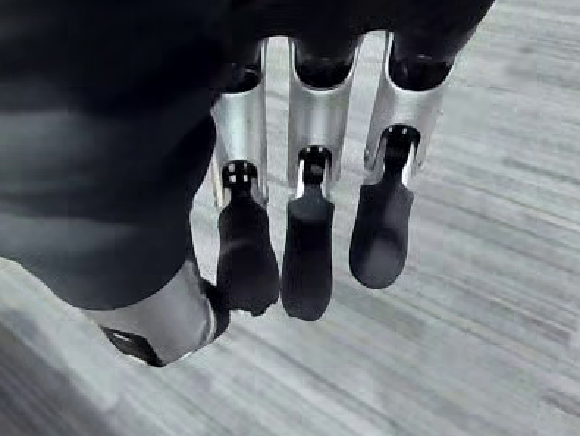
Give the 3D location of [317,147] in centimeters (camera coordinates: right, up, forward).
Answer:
(0.8, 2.2, 14.6)

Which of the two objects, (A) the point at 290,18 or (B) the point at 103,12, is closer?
(B) the point at 103,12

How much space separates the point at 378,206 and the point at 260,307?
48 mm

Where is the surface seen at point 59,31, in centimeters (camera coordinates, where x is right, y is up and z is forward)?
(-2.3, 1.8, 4.3)

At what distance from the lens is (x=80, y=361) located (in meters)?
0.735

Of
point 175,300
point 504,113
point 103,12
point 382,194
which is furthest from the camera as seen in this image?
point 504,113

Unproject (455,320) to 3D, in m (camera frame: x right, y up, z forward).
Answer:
(0.217, -0.137, 0.596)

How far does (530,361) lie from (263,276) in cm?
54.9

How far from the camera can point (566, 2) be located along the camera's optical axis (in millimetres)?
749

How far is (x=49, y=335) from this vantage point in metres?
0.780

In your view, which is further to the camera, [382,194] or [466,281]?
[466,281]

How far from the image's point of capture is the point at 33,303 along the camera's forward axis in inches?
32.43

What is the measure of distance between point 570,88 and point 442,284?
33.3cm

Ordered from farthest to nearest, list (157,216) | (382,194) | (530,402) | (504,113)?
(504,113) → (530,402) → (382,194) → (157,216)

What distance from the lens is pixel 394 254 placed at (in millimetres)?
140

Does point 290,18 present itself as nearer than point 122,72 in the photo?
No

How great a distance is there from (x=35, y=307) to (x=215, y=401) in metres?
0.441

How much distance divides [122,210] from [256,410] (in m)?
0.619

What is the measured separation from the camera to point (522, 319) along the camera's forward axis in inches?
22.82

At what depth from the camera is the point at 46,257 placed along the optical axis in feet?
0.211

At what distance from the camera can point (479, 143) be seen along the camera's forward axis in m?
0.693

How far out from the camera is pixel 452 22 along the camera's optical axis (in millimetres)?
95

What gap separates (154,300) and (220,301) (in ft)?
0.129
